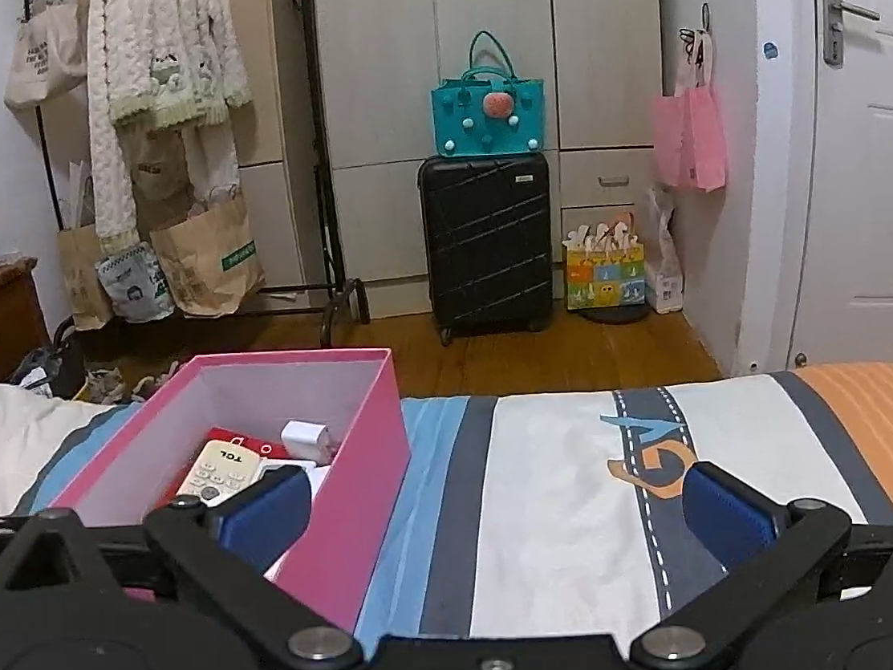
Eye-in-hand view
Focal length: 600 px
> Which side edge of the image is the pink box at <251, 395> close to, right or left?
left
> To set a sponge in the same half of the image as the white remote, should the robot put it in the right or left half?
left
